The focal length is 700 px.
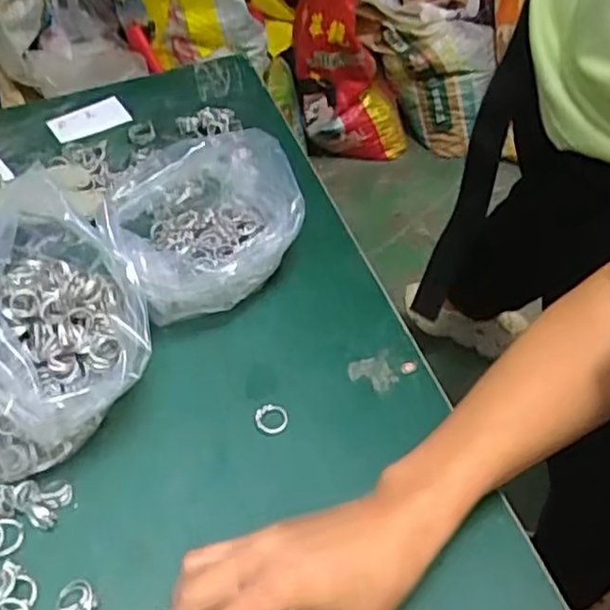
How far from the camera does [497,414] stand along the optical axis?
0.380 meters

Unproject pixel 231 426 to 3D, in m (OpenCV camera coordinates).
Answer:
(-0.047, 0.078, 0.459)

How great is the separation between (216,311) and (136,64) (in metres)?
1.229

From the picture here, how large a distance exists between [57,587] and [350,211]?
54.86 inches

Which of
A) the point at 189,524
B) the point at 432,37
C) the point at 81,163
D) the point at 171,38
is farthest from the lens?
the point at 432,37

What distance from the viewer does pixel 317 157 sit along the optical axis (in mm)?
1869

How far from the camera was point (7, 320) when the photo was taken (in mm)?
449

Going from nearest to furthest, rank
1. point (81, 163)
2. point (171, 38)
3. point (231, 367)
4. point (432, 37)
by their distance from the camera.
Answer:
point (231, 367) → point (81, 163) → point (171, 38) → point (432, 37)

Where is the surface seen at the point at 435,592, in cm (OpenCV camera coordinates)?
(7.2, 15.8, 39.1)

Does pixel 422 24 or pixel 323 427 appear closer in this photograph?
pixel 323 427

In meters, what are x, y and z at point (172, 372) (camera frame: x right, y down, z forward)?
(-0.091, 0.046, 0.489)

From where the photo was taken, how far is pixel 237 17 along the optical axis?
1.543m

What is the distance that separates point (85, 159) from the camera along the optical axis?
66.9cm

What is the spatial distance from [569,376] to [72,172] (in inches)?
18.10

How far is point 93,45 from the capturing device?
60.44 inches

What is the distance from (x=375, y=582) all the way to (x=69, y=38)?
66.96 inches

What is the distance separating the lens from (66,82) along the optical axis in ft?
4.616

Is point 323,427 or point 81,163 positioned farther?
point 81,163

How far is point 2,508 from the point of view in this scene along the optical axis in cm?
43.0

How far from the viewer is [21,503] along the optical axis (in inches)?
17.04

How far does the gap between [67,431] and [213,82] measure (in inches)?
17.94

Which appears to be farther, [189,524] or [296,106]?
[296,106]

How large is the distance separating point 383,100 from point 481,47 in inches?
11.24
